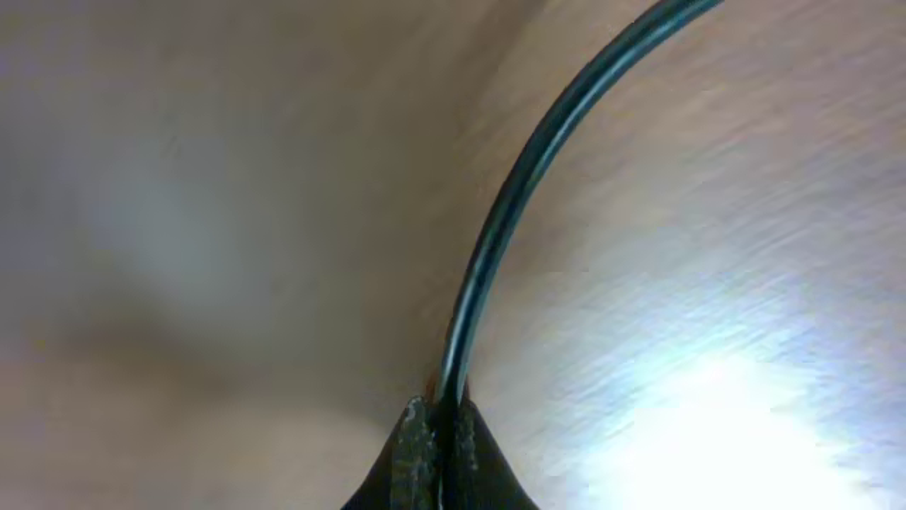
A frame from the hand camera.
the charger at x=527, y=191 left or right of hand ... right
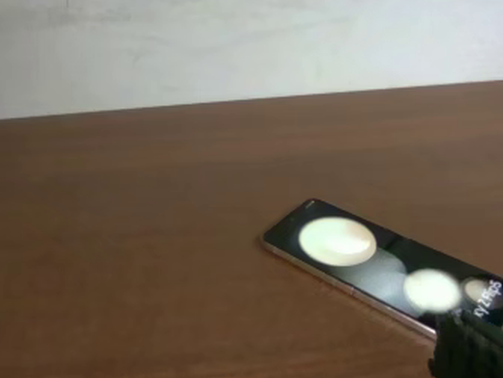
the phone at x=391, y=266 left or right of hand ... right
